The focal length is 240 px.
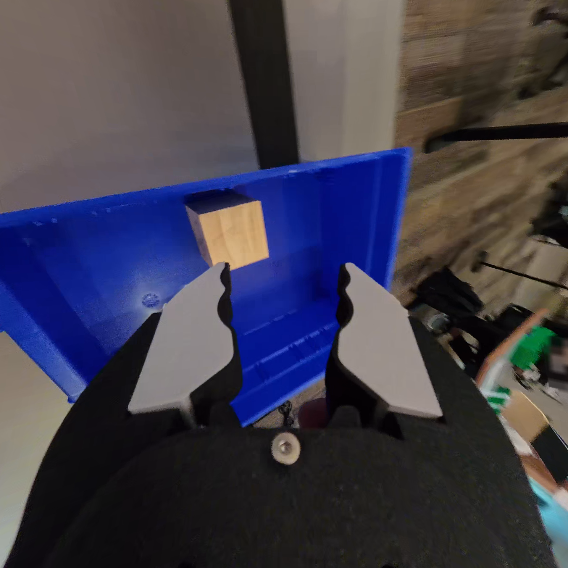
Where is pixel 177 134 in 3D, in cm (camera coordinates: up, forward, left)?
(12.0, 19.1, 8.5)

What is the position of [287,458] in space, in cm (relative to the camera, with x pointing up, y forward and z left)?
(-3.7, 5.0, -0.1)

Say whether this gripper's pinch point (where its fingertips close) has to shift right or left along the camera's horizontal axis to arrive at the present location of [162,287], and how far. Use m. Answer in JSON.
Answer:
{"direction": "left", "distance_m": 0.120}

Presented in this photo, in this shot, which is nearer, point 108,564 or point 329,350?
point 108,564

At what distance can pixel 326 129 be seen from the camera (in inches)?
9.96

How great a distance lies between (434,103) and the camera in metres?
1.27

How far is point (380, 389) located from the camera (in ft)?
0.21

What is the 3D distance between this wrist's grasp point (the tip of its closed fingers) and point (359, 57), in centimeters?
24.7

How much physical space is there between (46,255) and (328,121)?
0.917 ft

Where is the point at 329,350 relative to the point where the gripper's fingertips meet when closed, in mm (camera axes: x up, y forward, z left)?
(-91, 144, -54)

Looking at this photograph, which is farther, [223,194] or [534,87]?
[534,87]

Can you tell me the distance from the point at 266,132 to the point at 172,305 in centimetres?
20.1

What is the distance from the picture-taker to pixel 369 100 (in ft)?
0.87

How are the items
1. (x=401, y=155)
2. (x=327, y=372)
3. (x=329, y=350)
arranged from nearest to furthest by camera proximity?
(x=327, y=372)
(x=401, y=155)
(x=329, y=350)

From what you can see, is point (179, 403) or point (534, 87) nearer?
point (179, 403)

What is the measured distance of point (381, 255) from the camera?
0.24 metres

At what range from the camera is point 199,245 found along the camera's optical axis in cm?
22.7

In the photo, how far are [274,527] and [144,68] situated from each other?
24.7 cm

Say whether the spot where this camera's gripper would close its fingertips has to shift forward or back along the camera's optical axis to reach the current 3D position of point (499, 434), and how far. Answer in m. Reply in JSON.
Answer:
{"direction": "back", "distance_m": 0.087}

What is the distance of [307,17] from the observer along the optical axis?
0.661 ft

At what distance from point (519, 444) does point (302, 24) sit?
314.0cm

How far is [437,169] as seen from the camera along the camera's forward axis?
1.53m

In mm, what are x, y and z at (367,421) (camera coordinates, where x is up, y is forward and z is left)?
(-39, 68, -24)

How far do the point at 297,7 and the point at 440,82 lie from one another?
152.7 centimetres

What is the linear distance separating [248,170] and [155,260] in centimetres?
12.2

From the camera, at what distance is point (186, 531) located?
39 millimetres

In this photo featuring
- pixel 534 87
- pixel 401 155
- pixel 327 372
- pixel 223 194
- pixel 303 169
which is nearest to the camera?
pixel 327 372
